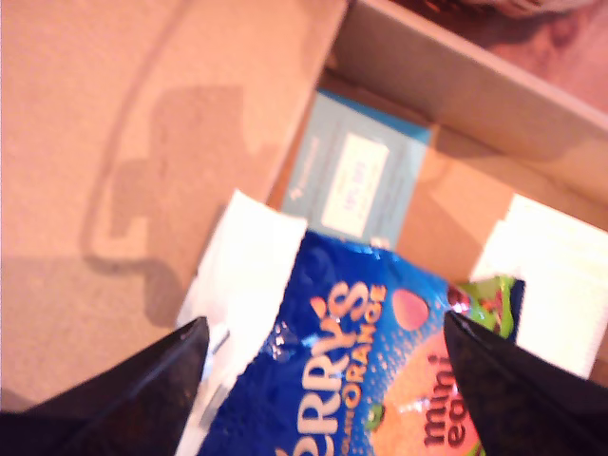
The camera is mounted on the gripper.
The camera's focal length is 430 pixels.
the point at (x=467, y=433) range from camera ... 177 mm.
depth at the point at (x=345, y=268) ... 159 mm.
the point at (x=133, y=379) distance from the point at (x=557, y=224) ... 225 mm.
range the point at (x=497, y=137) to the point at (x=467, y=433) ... 134 mm.
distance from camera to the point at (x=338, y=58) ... 191 mm.
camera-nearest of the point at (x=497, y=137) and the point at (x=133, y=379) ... The point at (x=133, y=379).
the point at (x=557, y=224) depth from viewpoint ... 234 mm.
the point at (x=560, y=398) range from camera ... 81 mm.
